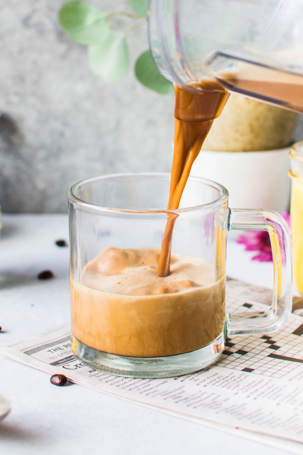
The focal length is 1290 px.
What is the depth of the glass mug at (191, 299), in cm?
66.4
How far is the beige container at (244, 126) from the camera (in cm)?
85.6
